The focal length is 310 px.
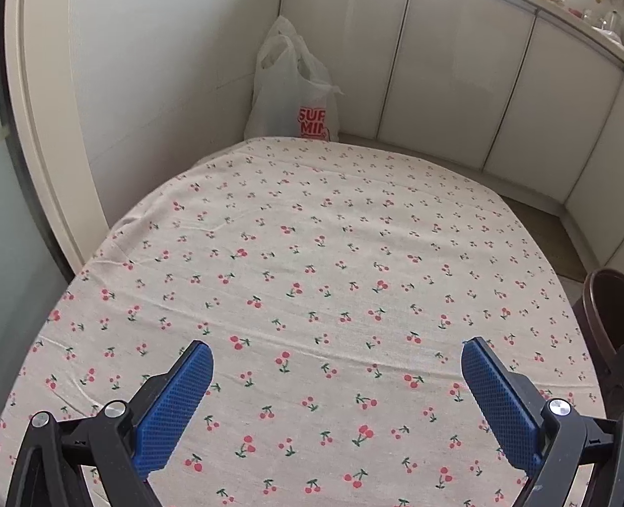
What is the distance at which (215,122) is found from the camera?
0.728 metres

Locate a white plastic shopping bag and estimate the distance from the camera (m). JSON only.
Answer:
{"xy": [293, 90], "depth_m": 0.783}

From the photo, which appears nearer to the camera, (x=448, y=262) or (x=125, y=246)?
(x=125, y=246)

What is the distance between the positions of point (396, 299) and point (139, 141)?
0.516m

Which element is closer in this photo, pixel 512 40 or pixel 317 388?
pixel 317 388

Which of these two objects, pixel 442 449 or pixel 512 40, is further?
pixel 512 40

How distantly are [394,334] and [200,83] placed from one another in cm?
66.3

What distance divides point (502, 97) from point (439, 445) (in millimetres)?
1029

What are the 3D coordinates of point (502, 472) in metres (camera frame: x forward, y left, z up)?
(0.172, -0.154, -0.183)

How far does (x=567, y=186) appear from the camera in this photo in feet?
2.888

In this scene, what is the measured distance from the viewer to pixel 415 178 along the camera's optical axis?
490mm

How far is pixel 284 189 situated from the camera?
16.75 inches

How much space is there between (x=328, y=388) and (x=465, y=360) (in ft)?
0.504

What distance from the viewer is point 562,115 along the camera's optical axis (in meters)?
0.725

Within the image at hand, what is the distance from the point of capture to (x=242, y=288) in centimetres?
29.9

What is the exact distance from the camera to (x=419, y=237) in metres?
0.379

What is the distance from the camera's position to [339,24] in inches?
30.78

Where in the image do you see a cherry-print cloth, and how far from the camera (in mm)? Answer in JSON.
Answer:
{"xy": [333, 276], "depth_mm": 321}

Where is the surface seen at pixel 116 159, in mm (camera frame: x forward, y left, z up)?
(442, 341, 162)
